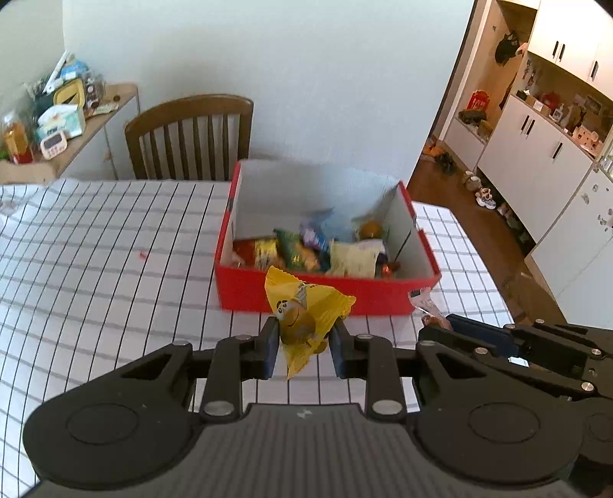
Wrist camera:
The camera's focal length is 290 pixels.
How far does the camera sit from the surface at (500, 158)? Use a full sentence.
From where the picture was taken, the surface at (500, 158) is about 1900 mm away.
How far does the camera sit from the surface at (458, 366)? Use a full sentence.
From where the picture was taken, the surface at (458, 366) is about 78 mm away.
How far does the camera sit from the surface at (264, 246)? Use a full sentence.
From where the picture was taken, the surface at (264, 246) is about 382 mm away.
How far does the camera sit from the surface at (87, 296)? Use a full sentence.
From where the picture was taken, the surface at (87, 296) is about 345 mm away.
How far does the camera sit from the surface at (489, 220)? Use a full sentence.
From where the picture was taken, the surface at (489, 220) is about 2020 mm away.
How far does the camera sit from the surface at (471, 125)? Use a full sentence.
From where the picture was taken, the surface at (471, 125) is about 2294 mm away.
